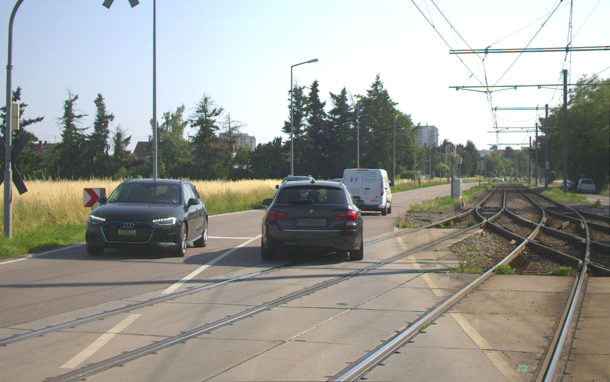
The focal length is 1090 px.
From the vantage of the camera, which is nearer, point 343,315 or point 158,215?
point 343,315

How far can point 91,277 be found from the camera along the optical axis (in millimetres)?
15728

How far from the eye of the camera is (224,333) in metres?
10.7

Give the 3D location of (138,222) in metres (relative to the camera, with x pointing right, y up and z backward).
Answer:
(-3.06, -0.66, -20.22)

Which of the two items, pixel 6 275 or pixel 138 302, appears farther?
pixel 6 275

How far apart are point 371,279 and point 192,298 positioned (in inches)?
137

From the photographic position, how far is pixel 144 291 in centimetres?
1418

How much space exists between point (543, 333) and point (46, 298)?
5.97 metres

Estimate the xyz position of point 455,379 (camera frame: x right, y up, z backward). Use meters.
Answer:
(1.15, -1.45, -8.23)

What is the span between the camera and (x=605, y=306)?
42.5 feet

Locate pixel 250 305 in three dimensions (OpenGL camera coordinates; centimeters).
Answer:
(-62, -139, -1288)

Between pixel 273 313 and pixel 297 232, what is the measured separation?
6.43 metres

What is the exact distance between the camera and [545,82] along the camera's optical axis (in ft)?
163

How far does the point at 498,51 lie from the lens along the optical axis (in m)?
49.9

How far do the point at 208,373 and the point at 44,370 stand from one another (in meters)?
1.33

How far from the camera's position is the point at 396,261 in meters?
19.5

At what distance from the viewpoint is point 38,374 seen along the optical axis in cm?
840

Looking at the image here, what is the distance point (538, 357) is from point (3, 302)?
259 inches

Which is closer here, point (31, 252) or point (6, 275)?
point (6, 275)

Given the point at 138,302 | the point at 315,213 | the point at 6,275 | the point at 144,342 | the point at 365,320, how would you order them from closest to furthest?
the point at 144,342, the point at 365,320, the point at 138,302, the point at 6,275, the point at 315,213

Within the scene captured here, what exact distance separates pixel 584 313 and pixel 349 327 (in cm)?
291

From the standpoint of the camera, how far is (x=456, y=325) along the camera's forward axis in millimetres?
11249

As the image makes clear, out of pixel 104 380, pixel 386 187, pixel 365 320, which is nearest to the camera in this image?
pixel 104 380
